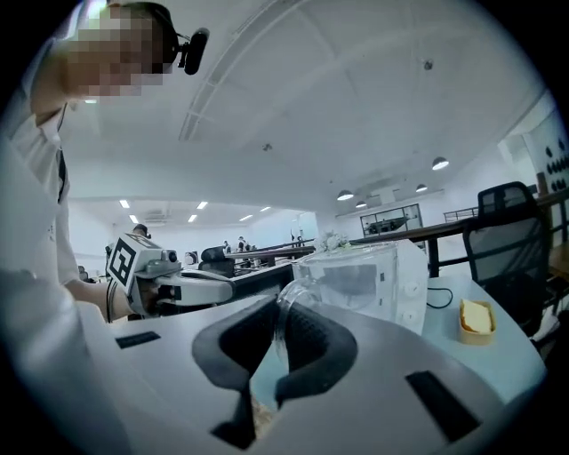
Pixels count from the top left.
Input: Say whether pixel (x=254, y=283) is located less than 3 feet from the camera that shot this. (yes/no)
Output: yes
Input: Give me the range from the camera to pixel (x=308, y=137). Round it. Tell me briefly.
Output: Pixel (x=308, y=137) has a depth from the camera of 10 feet.
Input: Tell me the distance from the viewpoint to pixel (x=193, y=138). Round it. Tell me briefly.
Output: The camera is separated from pixel (x=193, y=138) by 7 feet.
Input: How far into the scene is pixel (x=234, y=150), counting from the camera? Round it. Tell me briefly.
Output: The camera is separated from pixel (x=234, y=150) by 9 feet.
